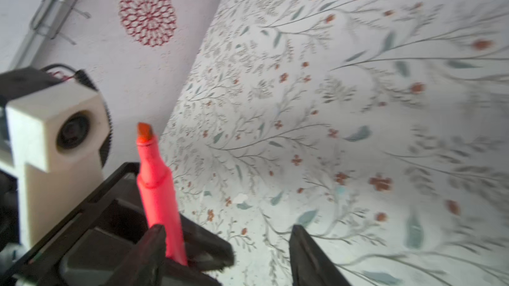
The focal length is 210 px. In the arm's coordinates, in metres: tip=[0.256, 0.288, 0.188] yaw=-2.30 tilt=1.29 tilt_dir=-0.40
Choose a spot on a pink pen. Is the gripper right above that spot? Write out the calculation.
Pink pen: pixel (155, 177)
Where the gripper would land: (370, 264)
Gap right in the image ~ -0.007 m
Gap up in the image ~ 0.018 m
Image right, in the arm's axes = (cos(yaw), sin(yaw)) = (cos(-2.30), sin(-2.30)) = (-0.666, -0.746)
Image up, in the arm's axes = (-sin(yaw), cos(yaw)) = (0.746, -0.666)
Move = gap right * image right + gap up * image up = -0.007 * (-0.666, -0.746) + 0.018 * (0.746, -0.666) = (0.018, -0.007) m
Target = tip + move = (0.256, 0.288) + (0.018, -0.007) = (0.274, 0.281) m
Distance to move = sqrt(0.018**2 + (-0.007)**2) = 0.019 m
Lined up (within 0.02 m)? 0.019 < 0.02, so yes
